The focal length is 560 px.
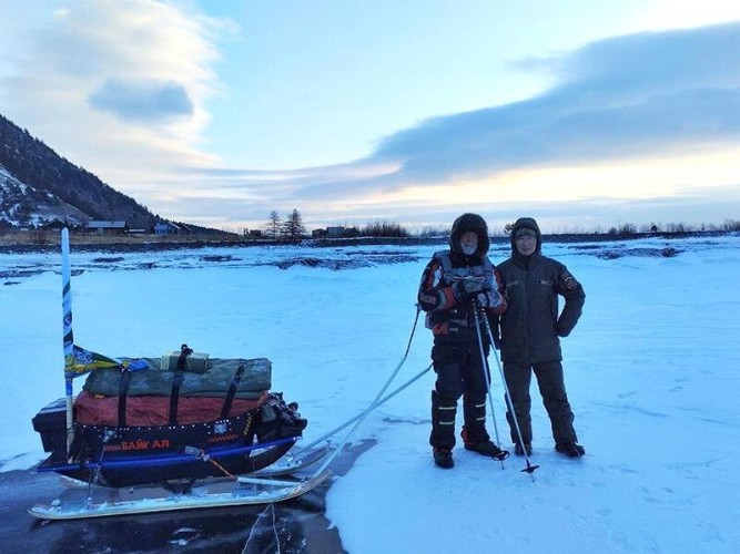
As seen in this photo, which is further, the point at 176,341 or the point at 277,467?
the point at 176,341

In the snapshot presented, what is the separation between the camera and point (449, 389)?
4758 millimetres

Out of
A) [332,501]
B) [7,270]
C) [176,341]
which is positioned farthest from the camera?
[7,270]

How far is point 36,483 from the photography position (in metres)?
4.84

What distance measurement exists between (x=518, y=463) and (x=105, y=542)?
321 cm

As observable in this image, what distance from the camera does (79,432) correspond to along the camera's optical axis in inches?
166

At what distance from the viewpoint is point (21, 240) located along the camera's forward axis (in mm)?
36031

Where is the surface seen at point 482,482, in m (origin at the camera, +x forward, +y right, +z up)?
(4.41, 0.88, -1.62)

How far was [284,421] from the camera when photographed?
4.56m

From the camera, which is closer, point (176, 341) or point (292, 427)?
point (292, 427)

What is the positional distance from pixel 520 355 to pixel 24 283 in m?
17.6

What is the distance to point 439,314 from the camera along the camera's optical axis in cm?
484

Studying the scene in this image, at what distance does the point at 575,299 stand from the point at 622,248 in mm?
23552

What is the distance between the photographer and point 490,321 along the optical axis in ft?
16.6

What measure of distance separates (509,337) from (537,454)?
1053 millimetres

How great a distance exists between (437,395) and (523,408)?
2.62 feet

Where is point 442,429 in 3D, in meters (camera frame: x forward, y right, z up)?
(4.78, 0.62, -1.30)

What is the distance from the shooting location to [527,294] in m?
4.90

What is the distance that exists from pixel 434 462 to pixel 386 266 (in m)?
17.8

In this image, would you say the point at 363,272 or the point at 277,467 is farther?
the point at 363,272

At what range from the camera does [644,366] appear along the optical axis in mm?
8141

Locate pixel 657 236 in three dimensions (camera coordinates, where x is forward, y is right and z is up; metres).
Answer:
(31.66, 16.26, 2.29)

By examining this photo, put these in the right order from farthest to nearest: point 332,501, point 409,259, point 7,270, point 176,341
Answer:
1. point 409,259
2. point 7,270
3. point 176,341
4. point 332,501
